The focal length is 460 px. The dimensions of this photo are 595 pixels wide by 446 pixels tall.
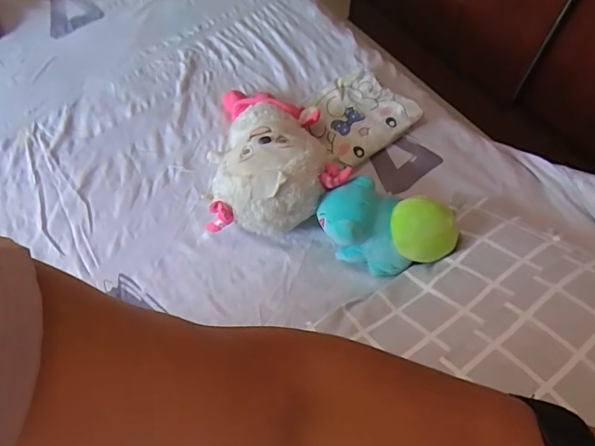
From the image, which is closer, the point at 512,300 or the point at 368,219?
the point at 512,300

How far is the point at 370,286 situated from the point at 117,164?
0.543 m

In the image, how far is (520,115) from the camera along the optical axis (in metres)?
1.477

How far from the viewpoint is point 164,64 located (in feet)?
3.404

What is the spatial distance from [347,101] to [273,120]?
0.206m

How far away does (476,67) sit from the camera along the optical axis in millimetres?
1588

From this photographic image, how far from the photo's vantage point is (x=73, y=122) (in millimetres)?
933

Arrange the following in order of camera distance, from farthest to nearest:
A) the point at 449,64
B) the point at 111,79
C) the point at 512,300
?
the point at 449,64, the point at 111,79, the point at 512,300

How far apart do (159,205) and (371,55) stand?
1.997 feet

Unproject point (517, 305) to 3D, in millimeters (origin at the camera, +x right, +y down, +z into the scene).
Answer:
(298, 112, 635)

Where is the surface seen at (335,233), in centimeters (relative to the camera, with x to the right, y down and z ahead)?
(6.2, 1.8, 76.5)

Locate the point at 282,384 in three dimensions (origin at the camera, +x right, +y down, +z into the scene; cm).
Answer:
(-0.8, 8.2, 23.3)

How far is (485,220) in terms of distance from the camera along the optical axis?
79.1 cm

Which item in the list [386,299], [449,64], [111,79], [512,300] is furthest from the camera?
[449,64]

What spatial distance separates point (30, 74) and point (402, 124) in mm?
830

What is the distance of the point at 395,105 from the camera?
3.135ft

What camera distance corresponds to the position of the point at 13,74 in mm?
1027

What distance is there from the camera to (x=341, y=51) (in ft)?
3.557

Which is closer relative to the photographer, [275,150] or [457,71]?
[275,150]

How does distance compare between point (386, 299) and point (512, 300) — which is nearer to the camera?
point (512, 300)

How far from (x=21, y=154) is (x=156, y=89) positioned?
32.2 cm

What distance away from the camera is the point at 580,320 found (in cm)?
61.0

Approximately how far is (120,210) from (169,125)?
0.653 ft
